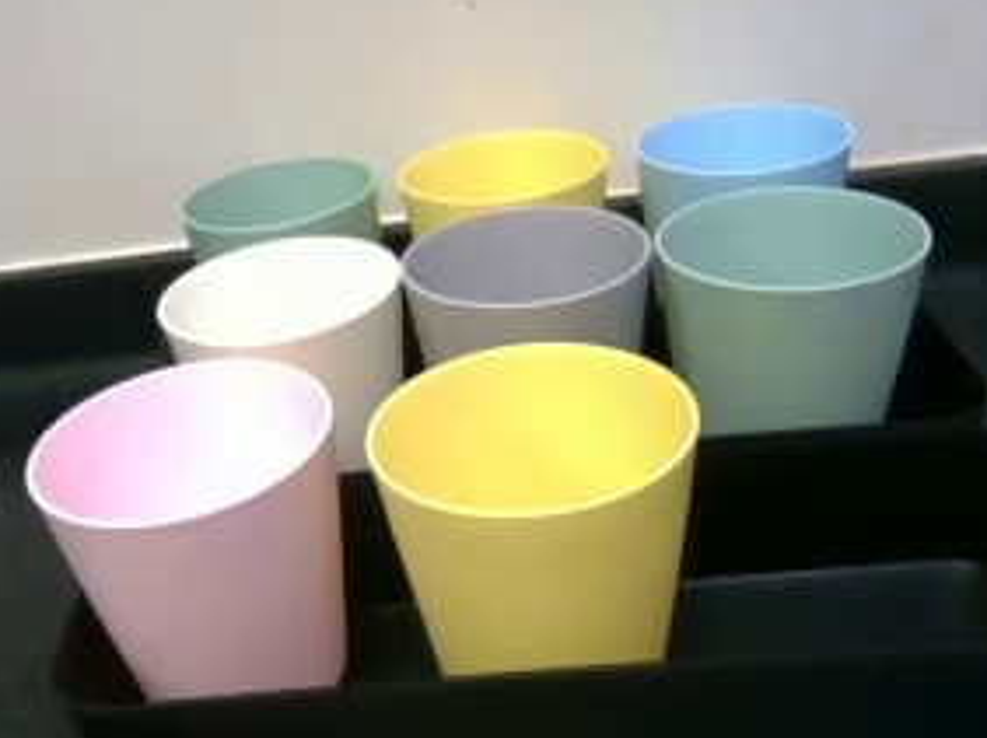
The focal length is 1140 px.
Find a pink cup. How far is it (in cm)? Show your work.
Location: (183, 466)
Edges: (58, 539), (338, 519)
Size in pixels = √((338 - 58)² + (539 - 519)²) = 281 px
Real size ≈ 6.6 cm
Distance from the camera = focal length · real size / size in pixels = 1140 · 6.6 / 281 = 26.8 cm
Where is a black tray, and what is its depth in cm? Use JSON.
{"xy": [922, 589], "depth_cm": 31.8}
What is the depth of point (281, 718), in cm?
26.9
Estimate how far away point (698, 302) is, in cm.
31.6
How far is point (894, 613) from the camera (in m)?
0.314
